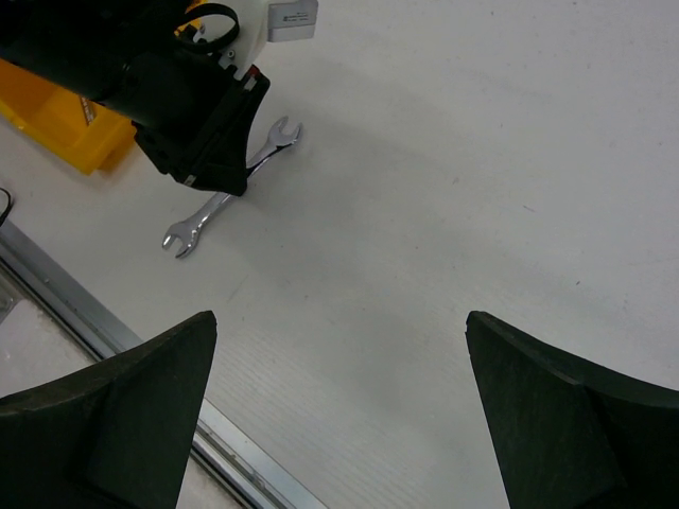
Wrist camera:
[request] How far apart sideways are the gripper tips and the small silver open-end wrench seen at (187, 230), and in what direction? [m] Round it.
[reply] That's 0.14 m to the left.
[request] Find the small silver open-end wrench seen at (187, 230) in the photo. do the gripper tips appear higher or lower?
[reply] The gripper tips are lower in the photo.
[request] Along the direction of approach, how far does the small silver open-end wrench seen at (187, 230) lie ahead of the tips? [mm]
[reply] Something like 199 mm.
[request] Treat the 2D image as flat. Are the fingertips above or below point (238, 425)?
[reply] The fingertips appear above point (238, 425) in the 2D image.
